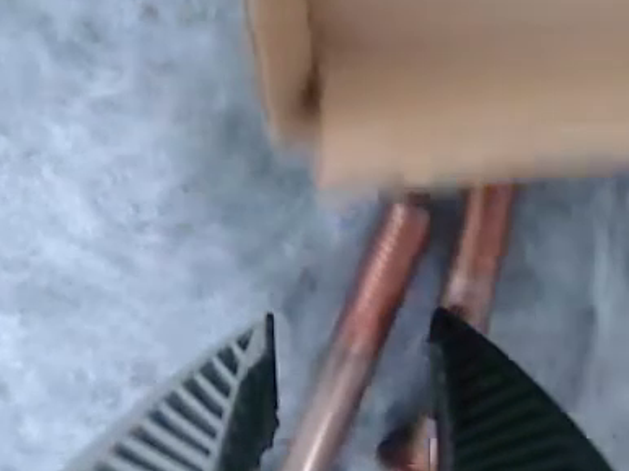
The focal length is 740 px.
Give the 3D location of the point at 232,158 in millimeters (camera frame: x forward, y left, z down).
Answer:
(131, 14, -13)

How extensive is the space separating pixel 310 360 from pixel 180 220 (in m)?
0.037

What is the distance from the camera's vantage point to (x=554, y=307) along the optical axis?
0.134m

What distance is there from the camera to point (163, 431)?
0.100 metres

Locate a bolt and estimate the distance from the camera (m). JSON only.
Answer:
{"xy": [375, 281], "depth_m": 0.126}

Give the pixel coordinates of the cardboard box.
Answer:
[566, 110]

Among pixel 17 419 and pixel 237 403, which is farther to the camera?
pixel 17 419

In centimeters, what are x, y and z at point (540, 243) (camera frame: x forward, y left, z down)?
(13.1, -4.0, 0.1)

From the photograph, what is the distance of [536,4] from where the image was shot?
12.2 cm

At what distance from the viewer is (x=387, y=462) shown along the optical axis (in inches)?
5.55

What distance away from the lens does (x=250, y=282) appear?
13.8 cm

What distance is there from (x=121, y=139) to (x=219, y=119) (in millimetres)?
17

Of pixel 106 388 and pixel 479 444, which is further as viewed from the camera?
pixel 106 388

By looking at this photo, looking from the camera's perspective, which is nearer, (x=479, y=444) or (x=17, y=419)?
(x=479, y=444)

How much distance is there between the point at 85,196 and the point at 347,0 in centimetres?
5.7

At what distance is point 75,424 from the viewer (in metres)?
0.149

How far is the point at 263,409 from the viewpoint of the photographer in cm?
11.7

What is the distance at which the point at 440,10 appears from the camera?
0.123 m

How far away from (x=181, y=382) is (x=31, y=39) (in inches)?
2.47
